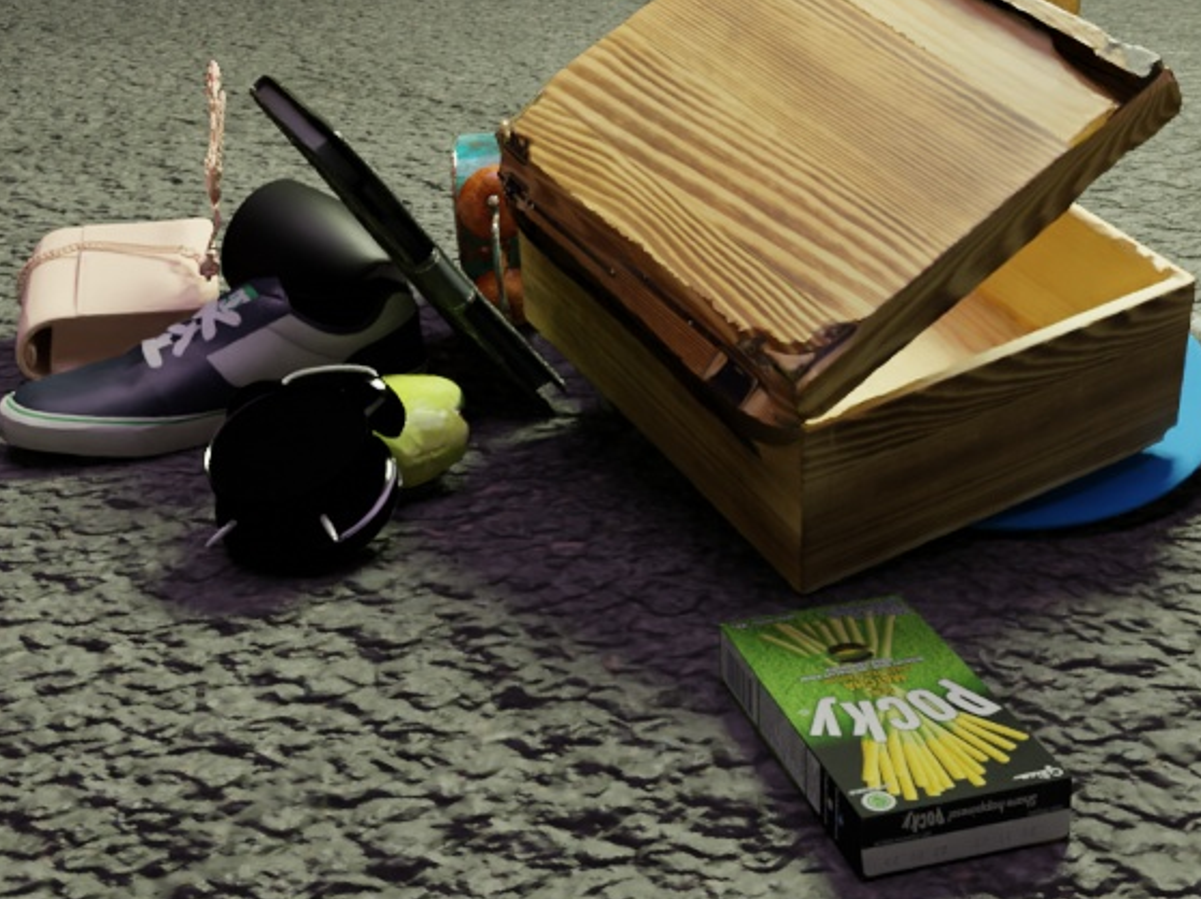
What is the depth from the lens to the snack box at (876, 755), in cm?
75.3
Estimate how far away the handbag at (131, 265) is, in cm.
118.3
